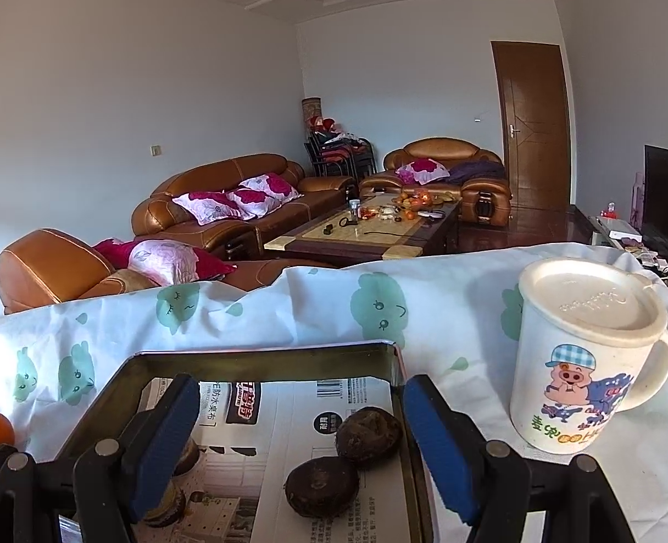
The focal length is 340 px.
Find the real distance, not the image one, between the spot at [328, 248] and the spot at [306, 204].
1.45 m
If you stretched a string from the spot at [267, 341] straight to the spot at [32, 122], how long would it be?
2.60 m
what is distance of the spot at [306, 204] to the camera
2.91 m
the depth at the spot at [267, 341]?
0.25 m
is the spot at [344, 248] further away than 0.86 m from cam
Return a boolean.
True
